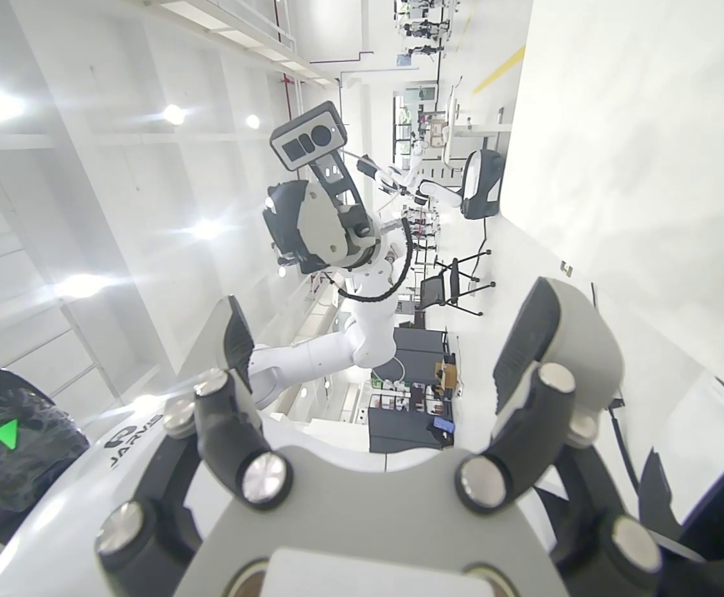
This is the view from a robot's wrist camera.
Question: Judging from the image, how far is the surface at (486,116) from the surface at (678,358)? Roughly is fine. Write numbers in words.
Answer: Twelve feet

Question: Judging from the image, how far is the surface at (589,217) from the surface at (42,18)? Roughly is fine. Write numbers in words.
Answer: Eighteen feet

Question: Judging from the image, how far is the surface at (157,340) from the surface at (128,228)? Roughly is fine. Write numbers in words.
Answer: Six feet

Question: 1 foot — is the surface at (678,358) closer than that to the camera?
Answer: Nope

Question: What's the z-distance of the surface at (589,217) from the camera? Roughly is fine. Write numbers in words.
Answer: One foot

Question: ok so the surface at (181,426) and the surface at (157,340), which one is further away from the camera in this shot
Answer: The surface at (157,340)

Question: i need the depth for the surface at (486,116)
Roughly is fine. Write numbers in words.
Answer: Eleven feet

